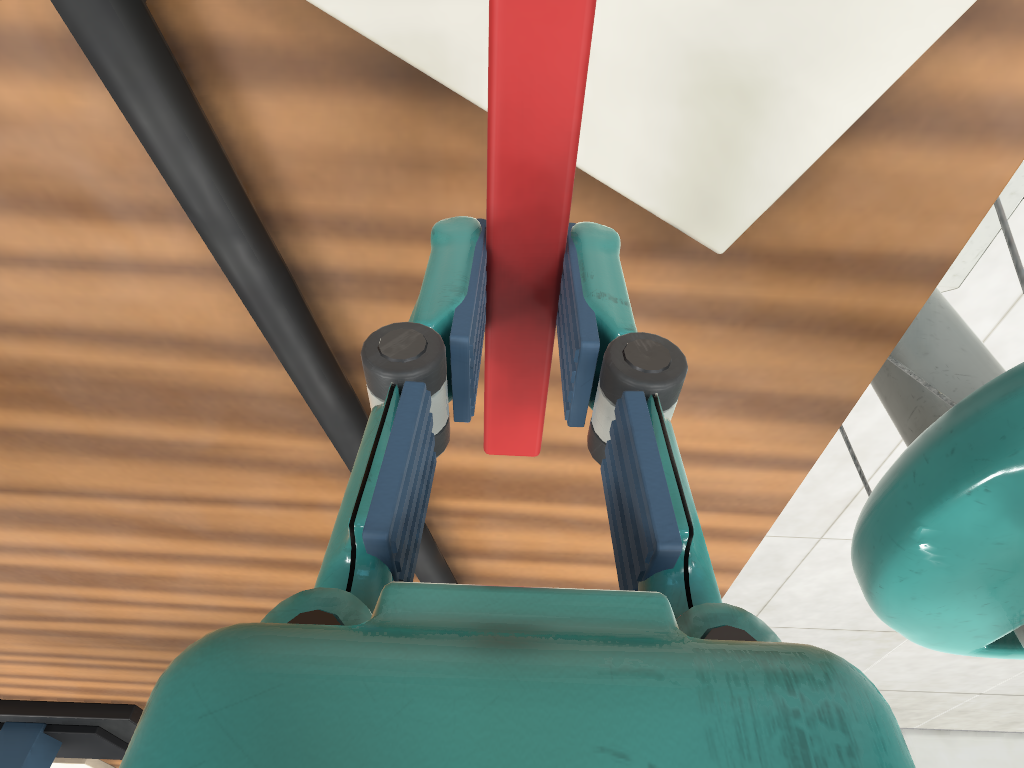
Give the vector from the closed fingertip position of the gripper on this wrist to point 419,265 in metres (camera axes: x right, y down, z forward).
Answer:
(-0.043, -0.032, 0.117)

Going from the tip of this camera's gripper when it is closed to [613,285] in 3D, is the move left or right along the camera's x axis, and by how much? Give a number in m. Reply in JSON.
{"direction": "right", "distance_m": 0.018}

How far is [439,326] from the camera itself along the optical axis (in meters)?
0.11

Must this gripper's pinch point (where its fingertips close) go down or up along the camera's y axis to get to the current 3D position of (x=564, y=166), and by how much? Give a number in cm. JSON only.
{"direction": "up", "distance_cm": 2.3}

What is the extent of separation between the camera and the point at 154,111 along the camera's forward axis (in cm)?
18.8

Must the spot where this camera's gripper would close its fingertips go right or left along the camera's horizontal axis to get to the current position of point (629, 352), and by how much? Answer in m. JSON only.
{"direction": "right", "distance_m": 0.018}

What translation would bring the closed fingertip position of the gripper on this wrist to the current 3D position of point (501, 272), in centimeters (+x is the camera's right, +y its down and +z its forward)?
(-0.5, -0.6, -0.2)

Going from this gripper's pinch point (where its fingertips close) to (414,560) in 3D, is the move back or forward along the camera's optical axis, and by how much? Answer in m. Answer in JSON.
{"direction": "back", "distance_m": 0.039}

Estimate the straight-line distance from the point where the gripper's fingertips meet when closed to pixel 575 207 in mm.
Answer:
111

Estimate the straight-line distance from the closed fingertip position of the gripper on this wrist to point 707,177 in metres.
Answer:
0.10

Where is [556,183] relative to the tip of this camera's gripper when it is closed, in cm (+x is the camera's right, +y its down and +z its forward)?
(0.6, -2.1, -1.7)

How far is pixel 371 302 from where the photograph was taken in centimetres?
26.7

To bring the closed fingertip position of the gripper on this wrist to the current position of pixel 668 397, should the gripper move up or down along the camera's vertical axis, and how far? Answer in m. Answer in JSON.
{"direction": "down", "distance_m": 0.022}

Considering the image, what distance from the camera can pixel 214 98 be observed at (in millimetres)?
204

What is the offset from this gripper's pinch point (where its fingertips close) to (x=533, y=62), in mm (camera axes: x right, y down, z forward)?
(1, -37, -33)

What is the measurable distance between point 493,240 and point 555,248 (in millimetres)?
14

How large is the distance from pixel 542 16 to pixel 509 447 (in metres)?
0.12

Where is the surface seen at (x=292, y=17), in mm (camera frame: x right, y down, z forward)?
(-70, -118, 186)

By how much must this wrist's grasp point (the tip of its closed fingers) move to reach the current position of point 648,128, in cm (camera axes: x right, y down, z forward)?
(4.1, -6.1, 4.9)
